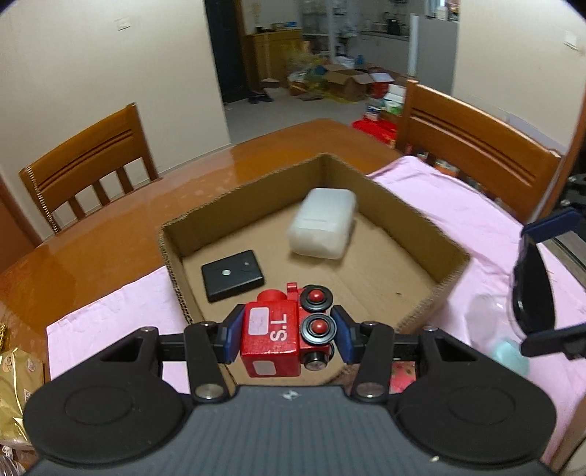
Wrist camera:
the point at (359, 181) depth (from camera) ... 33 centimeters.
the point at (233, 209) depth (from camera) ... 34 centimeters.
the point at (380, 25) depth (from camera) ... 338 centimeters.
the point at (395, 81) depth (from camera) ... 287 centimeters.
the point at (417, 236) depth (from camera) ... 28 centimeters.
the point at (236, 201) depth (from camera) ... 34 centimeters.
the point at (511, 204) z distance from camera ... 40 centimeters.
